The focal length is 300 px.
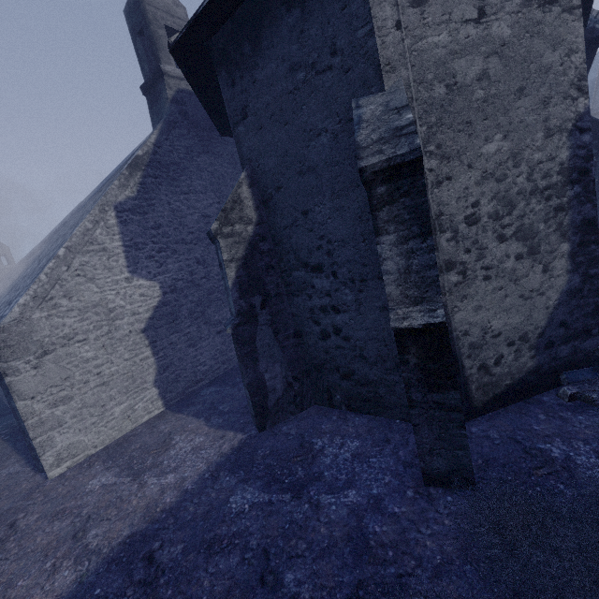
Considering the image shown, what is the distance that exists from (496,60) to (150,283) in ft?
27.9

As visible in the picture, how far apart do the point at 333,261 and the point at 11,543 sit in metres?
6.86

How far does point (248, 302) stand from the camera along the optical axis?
19.0 feet

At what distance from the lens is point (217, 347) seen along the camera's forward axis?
9.85 m

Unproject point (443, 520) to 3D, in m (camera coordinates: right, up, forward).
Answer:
(1.64, -2.52, 3.41)

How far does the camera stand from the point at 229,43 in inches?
206

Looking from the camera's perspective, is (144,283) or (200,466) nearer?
(200,466)

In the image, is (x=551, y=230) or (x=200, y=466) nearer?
(x=551, y=230)

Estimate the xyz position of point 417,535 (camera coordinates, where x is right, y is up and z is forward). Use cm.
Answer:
(131, -262, 332)

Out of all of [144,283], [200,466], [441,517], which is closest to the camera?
[441,517]

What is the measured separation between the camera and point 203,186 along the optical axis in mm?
10023

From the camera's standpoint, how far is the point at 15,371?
593cm

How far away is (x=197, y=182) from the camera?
32.3 feet

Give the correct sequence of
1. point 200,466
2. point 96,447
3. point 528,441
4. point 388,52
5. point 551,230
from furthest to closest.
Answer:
point 96,447, point 200,466, point 551,230, point 528,441, point 388,52

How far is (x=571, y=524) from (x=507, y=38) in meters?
5.92

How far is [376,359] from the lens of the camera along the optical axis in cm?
525

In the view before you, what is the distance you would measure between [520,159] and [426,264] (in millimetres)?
2694

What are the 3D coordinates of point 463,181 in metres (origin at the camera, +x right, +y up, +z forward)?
(2.38, 1.72, 4.34)

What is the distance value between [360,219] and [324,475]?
395cm

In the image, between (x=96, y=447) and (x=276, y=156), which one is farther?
(x=96, y=447)

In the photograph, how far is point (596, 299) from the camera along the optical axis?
5.06 m

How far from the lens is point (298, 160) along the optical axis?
16.6 feet

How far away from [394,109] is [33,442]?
344 inches
